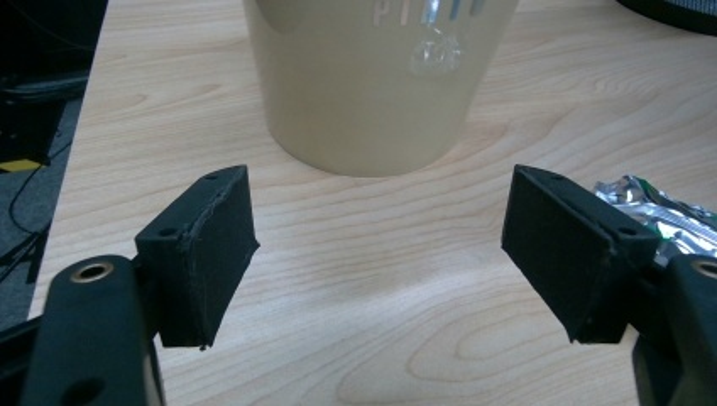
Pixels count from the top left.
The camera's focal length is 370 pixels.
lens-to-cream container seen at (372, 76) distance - 0.17 metres
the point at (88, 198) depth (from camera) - 0.19 metres
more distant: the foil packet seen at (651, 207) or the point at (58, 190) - the point at (58, 190)
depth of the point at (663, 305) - 0.07 metres
